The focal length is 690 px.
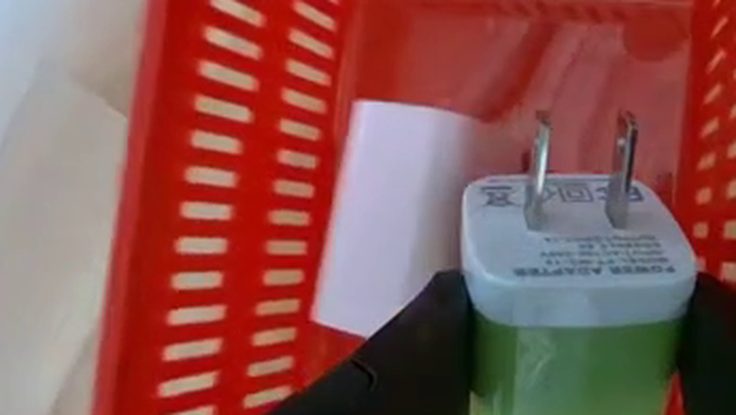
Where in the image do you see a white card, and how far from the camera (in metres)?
[390, 218], 0.127 metres

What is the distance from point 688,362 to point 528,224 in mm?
31

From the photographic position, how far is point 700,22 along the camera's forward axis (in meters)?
0.144

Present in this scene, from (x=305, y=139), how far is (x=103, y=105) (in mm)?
75

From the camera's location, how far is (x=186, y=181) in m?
0.146

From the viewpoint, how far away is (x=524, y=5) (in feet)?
0.540

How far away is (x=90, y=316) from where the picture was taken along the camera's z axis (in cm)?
21.2

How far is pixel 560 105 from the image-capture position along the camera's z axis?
16.0 centimetres

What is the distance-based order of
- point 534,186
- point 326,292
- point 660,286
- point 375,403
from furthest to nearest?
point 326,292 → point 534,186 → point 660,286 → point 375,403

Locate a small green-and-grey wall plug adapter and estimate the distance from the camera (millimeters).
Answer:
(575,318), 92 millimeters

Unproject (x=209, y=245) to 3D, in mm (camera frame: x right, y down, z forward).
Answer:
(-32, 8, 153)

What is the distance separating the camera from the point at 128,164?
0.138 meters

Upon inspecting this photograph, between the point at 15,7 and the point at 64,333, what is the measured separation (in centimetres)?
10.2

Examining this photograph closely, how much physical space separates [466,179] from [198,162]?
0.057 metres

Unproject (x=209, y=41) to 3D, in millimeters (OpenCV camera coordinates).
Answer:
(-31, -34, 147)

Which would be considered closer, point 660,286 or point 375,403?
point 375,403

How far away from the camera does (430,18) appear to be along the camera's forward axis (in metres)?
0.175

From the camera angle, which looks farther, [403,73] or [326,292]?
[403,73]

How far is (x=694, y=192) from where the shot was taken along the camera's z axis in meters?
0.138
